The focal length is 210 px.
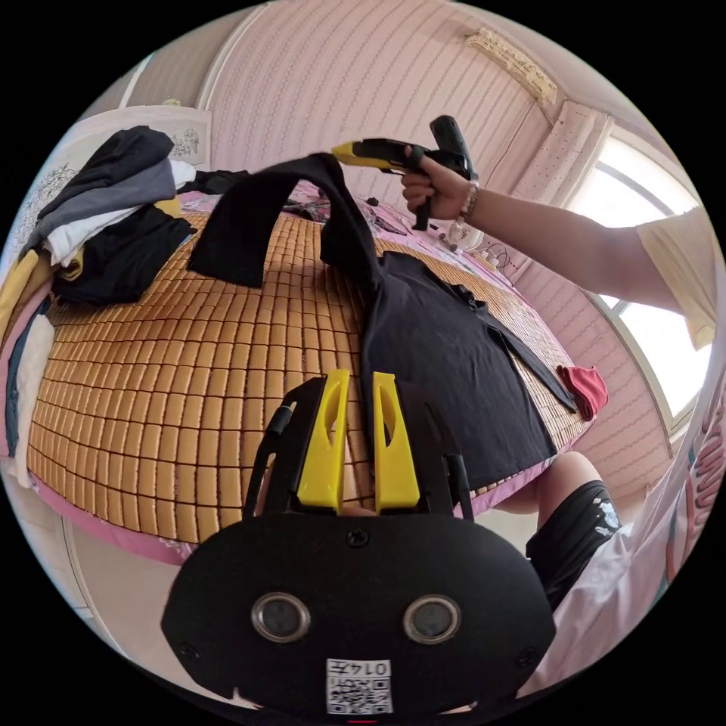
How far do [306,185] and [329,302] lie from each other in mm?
1436

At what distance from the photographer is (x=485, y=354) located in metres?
0.502

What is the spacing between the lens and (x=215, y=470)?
179 millimetres

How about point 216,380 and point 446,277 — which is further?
point 446,277

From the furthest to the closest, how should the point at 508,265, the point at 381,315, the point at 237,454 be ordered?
the point at 508,265, the point at 381,315, the point at 237,454

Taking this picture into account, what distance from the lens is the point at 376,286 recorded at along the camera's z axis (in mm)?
460

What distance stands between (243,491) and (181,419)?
11.6cm

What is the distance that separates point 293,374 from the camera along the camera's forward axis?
0.932 feet

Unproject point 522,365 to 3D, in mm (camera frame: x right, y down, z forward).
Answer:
(503, -13, 577)

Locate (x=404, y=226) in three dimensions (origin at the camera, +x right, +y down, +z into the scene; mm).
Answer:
(231, -866, 1107)

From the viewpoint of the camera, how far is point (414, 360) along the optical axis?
38.5 cm

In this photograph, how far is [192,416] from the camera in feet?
0.654

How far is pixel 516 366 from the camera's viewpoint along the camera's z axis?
0.557 meters

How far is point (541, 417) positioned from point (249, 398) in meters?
0.642

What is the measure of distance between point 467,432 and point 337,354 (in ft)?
0.833

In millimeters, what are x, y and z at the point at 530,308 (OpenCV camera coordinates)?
(1112, -417, 1157)

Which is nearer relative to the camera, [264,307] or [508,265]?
[264,307]

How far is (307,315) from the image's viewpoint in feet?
1.193

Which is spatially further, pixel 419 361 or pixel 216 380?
pixel 419 361

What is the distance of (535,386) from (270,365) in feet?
2.337

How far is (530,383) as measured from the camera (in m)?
0.534

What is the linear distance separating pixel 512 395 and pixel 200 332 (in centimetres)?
64.4

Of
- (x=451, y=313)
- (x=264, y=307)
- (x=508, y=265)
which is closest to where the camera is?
(x=264, y=307)
